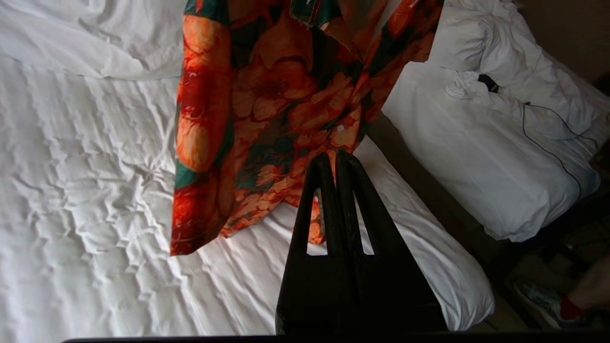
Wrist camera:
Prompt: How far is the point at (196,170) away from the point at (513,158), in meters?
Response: Roughly 1.288 meters

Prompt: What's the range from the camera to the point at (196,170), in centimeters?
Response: Roughly 19.5 centimeters

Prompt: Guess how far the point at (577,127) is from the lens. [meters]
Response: Roughly 1.252 meters

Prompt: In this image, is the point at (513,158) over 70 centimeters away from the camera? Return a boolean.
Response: True

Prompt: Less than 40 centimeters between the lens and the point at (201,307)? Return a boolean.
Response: False

